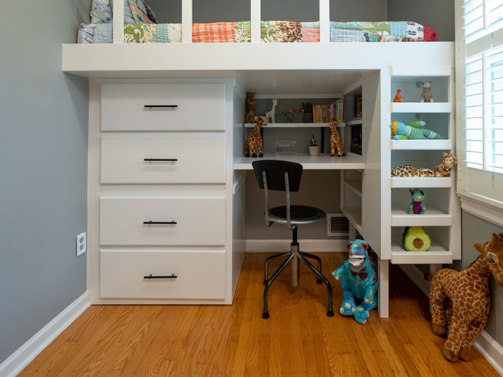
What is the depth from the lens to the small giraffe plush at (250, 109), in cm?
266.6
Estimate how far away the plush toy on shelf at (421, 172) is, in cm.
171.6
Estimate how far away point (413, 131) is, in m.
1.724
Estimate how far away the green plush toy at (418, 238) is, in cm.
172.9
